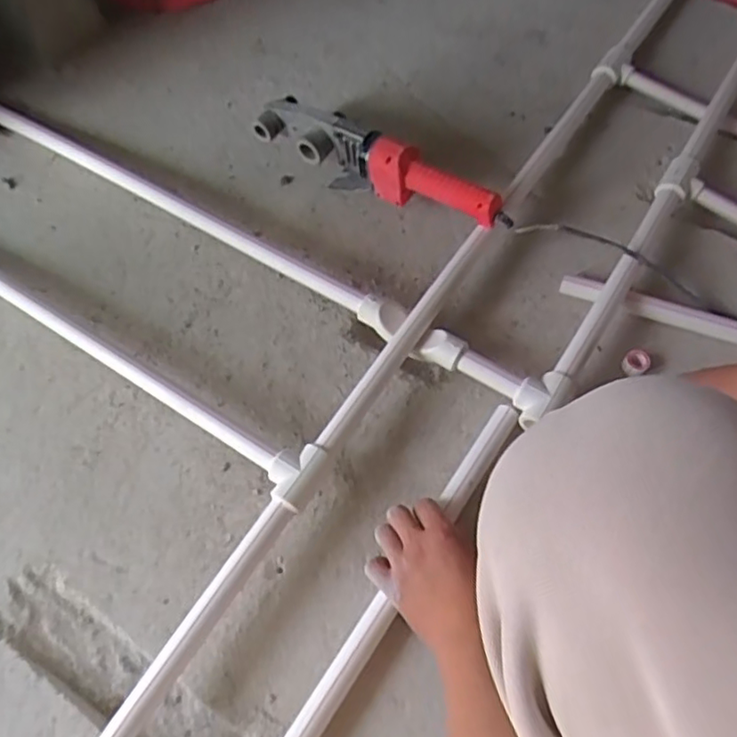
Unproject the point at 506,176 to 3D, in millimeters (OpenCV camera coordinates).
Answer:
(186, -258, 847)

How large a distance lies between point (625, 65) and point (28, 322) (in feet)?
2.892

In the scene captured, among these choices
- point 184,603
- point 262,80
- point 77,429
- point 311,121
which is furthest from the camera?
point 262,80

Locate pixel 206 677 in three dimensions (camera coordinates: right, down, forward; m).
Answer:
(-0.151, 0.289, 0.588)

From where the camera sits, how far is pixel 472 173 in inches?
33.97

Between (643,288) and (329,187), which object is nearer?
(643,288)

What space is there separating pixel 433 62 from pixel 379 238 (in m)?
0.328

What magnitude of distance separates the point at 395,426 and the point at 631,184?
0.468m

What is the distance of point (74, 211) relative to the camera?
850mm

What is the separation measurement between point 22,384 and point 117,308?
139mm

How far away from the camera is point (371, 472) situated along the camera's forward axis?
2.213ft

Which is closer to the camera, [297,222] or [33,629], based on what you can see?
[33,629]

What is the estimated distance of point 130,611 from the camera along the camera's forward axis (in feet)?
2.024

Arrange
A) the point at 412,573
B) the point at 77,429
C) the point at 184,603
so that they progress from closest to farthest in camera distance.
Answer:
the point at 412,573, the point at 184,603, the point at 77,429

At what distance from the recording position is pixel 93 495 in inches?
26.69

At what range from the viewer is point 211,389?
0.718 m

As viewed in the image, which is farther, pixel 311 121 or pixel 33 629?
pixel 311 121

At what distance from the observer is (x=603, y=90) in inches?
35.18

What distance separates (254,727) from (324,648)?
9.0cm

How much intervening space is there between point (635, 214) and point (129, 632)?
2.530 ft

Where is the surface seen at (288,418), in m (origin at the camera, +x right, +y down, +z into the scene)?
(-0.089, 0.056, 0.706)

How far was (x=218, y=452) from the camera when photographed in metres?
0.688

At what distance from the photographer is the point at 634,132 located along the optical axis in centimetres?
87.6
